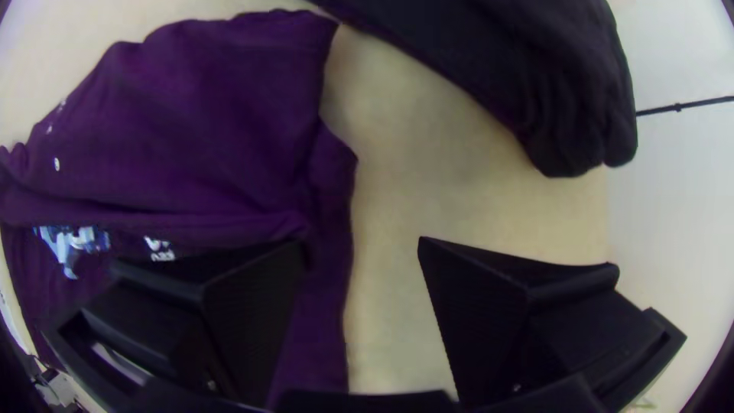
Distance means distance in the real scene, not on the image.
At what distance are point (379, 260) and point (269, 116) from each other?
11.0 cm

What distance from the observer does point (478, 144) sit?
17.7 cm

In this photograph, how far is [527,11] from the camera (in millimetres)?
87

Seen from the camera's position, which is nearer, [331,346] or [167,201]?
[167,201]

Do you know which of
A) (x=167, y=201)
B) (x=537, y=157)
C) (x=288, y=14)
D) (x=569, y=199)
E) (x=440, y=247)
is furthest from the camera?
(x=569, y=199)

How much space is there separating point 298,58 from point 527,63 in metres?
0.121

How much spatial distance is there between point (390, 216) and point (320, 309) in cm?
7.3

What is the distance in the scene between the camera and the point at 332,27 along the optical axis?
14.6cm

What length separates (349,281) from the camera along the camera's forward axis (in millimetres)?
157

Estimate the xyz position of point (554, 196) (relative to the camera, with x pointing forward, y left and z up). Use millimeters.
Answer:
(192, -167, -19)

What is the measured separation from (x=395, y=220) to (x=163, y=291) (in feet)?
0.466

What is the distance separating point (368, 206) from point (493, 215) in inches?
3.74

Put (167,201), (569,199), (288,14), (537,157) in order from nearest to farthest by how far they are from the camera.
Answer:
(167,201)
(288,14)
(537,157)
(569,199)

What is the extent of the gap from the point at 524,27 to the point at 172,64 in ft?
0.607

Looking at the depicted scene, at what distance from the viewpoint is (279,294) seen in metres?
0.076

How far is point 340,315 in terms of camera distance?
0.148 meters

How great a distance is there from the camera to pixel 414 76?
0.168 m

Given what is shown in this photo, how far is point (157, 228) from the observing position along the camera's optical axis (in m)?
0.104

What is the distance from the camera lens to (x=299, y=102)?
0.129 metres

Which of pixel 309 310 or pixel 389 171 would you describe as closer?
pixel 309 310

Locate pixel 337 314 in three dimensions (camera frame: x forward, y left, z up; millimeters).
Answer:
(144, 18, -85)

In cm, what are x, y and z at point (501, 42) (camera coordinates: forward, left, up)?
(11.0, -6.8, 6.8)

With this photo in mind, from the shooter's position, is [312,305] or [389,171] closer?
[312,305]
